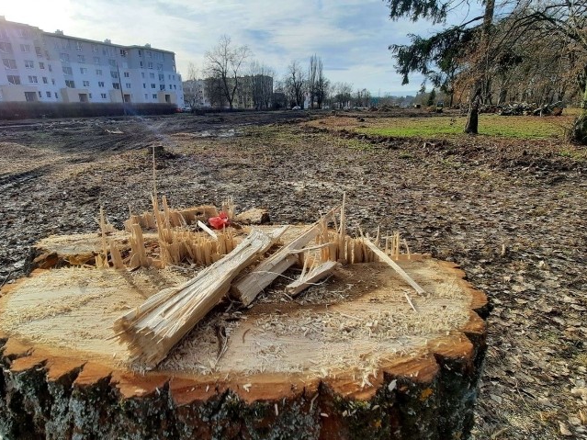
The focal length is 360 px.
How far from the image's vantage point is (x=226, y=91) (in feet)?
200

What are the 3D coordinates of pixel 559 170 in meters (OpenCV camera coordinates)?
(5.74, -1.08, 8.17)

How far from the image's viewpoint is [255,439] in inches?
48.2

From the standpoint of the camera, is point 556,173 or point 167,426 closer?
point 167,426

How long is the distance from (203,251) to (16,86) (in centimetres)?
6245

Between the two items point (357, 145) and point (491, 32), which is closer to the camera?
point (491, 32)

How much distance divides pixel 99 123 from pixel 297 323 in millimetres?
31971

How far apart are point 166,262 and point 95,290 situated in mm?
417

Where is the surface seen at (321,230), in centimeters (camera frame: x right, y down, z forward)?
(17, 6, 220)

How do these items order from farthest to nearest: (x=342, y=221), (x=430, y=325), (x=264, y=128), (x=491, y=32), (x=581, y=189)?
(x=264, y=128)
(x=491, y=32)
(x=581, y=189)
(x=342, y=221)
(x=430, y=325)

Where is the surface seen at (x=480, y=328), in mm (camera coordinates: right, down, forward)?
(760, 443, 1518)

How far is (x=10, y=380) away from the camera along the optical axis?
1365mm

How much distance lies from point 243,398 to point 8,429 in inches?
48.5

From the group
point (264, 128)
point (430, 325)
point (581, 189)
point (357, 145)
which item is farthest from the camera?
point (264, 128)

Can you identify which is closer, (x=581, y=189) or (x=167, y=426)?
(x=167, y=426)

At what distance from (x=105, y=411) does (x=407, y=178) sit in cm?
795

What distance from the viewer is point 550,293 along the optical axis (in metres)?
3.45

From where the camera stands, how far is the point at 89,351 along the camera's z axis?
1.32m

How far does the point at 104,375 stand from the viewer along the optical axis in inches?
47.4

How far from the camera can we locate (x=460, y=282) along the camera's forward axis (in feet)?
6.25

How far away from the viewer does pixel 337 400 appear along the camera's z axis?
1.19m

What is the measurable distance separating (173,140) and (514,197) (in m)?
14.6

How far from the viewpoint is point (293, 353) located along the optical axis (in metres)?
1.34
